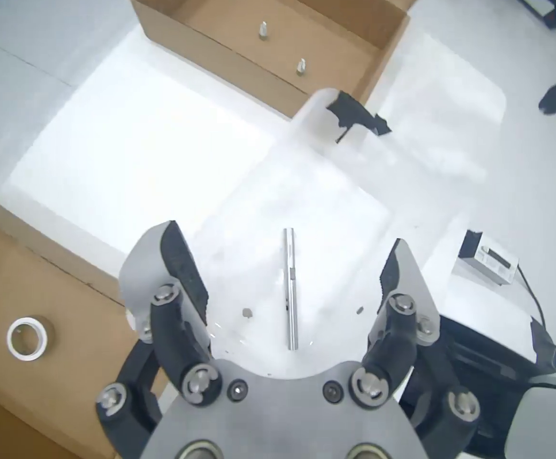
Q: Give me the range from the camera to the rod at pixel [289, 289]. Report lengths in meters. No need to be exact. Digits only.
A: 0.30
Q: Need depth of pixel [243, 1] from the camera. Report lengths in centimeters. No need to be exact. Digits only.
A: 34
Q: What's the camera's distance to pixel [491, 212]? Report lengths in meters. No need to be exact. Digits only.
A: 1.17
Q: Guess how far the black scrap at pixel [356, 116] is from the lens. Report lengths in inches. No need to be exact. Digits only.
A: 10
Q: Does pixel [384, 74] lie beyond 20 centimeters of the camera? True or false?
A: True
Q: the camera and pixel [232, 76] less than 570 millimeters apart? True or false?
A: True
